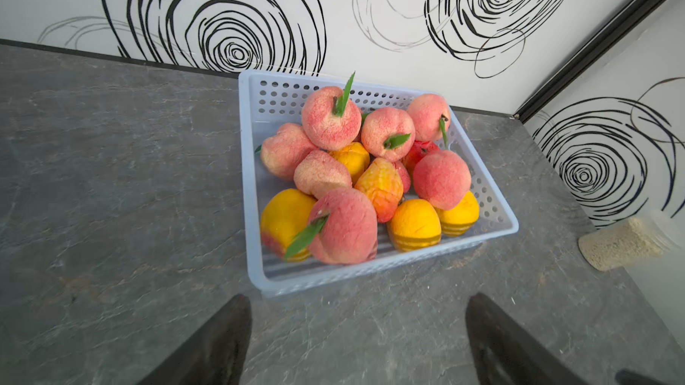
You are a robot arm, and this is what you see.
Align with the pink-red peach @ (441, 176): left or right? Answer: right
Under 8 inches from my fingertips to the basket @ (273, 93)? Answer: no
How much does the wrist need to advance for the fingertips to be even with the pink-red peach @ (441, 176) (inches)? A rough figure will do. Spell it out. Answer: eight inches
